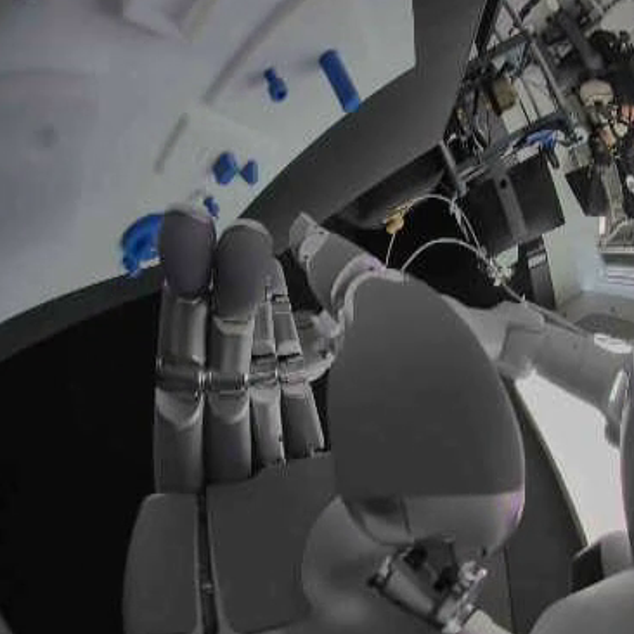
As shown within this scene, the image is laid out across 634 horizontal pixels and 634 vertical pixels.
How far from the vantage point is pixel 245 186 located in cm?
27.3

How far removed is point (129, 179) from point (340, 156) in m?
0.314

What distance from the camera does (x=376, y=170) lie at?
0.522m

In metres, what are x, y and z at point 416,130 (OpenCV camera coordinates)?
(0.196, -0.298, 0.383)

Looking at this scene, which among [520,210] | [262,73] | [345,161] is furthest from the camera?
[520,210]

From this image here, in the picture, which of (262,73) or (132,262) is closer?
(262,73)

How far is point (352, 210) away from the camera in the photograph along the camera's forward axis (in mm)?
1294

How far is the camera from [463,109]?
89.4 cm

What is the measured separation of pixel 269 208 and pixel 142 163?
0.921 ft

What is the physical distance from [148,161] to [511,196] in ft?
4.223

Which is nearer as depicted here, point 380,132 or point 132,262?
point 132,262

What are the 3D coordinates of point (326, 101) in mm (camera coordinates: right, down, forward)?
(9, -176, 199)

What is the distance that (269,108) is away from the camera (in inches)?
6.67

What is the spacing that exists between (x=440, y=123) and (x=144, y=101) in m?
0.524

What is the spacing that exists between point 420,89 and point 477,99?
1.063 m

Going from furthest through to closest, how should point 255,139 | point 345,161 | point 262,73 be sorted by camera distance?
point 345,161 > point 255,139 > point 262,73

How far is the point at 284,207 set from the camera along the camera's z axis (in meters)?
0.441

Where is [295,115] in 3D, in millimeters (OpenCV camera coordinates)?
(-22, -160, 198)

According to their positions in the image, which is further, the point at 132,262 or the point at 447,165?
the point at 447,165

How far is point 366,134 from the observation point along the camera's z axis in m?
0.318

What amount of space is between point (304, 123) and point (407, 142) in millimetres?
326

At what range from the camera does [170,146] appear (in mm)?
143

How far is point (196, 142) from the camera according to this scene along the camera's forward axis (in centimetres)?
15.8
